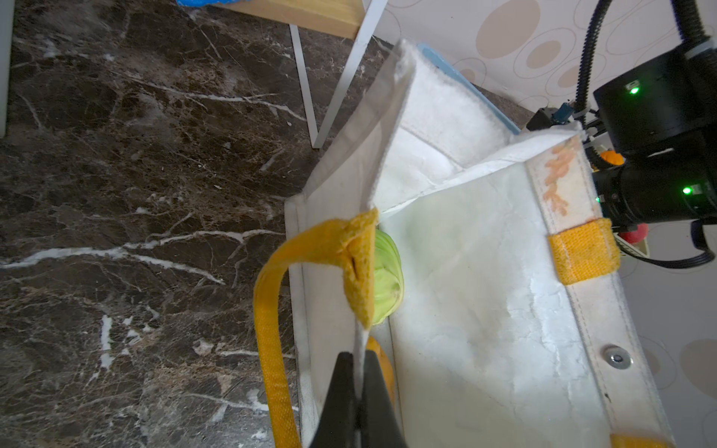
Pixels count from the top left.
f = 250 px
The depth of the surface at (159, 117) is 270 millimeters.
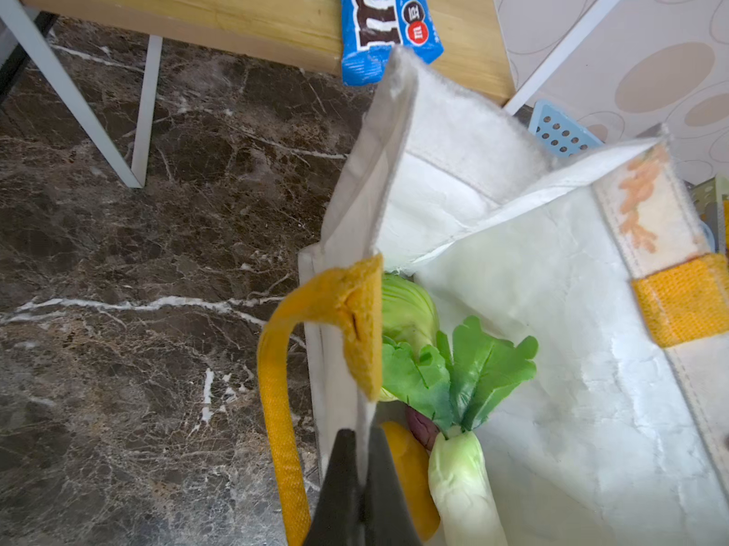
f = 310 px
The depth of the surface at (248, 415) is 258 millimeters.
